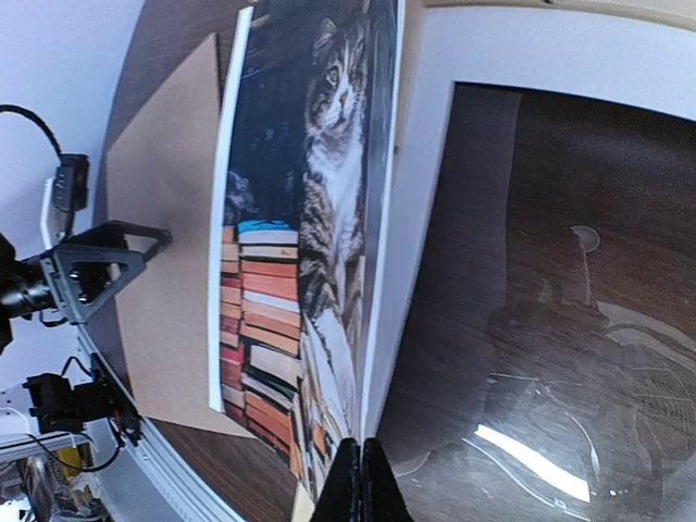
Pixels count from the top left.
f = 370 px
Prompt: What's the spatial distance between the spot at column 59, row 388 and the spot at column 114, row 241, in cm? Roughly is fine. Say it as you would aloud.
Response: thirty centimetres

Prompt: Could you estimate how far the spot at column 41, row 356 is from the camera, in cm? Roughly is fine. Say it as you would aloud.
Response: fifty-five centimetres

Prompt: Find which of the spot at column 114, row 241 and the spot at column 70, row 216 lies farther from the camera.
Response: the spot at column 114, row 241

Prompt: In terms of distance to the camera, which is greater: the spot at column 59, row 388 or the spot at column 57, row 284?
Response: the spot at column 59, row 388

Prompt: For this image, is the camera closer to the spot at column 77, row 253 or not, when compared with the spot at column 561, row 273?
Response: no

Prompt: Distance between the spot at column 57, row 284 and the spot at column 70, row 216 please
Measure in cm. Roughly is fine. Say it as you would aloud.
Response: six centimetres

